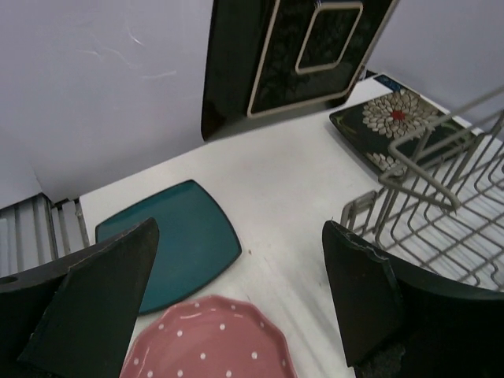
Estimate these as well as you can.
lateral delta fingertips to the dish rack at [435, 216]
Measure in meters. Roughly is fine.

Right by 0.28 meters

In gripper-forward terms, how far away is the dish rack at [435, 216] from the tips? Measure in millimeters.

Around 181 millimeters

